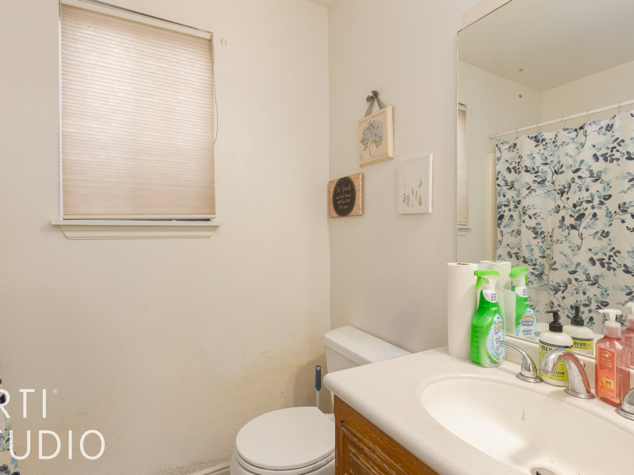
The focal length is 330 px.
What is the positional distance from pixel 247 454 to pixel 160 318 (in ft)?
2.16

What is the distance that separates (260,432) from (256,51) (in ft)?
5.57

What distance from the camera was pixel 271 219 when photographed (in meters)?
1.64

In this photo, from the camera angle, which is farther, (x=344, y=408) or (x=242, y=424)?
(x=242, y=424)

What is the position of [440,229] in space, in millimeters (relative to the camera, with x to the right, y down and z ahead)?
(438, -29, 1194)

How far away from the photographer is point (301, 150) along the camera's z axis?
1729 millimetres

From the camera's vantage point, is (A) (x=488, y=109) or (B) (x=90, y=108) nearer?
(A) (x=488, y=109)

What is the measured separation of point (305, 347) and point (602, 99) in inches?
59.7

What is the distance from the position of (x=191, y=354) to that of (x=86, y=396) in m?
0.42

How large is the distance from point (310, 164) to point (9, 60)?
1279 millimetres

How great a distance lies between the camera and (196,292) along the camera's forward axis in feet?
4.82

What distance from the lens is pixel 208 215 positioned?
148 centimetres

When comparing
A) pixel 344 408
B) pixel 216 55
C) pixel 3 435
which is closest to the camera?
pixel 344 408

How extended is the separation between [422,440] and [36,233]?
56.0 inches

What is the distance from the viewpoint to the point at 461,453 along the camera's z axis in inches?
22.2

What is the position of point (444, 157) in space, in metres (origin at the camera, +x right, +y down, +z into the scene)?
(0.44, -0.28, 1.17)

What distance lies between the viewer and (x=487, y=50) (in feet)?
3.48

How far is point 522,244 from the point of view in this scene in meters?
0.98

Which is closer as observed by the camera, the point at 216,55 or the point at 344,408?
the point at 344,408

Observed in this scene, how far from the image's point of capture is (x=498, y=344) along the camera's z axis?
0.92 m

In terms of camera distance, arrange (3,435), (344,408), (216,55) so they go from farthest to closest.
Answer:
1. (216,55)
2. (3,435)
3. (344,408)

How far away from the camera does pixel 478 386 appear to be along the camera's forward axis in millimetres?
856

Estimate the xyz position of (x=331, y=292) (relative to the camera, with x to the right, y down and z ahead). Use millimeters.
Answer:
(76, 308, 1820)
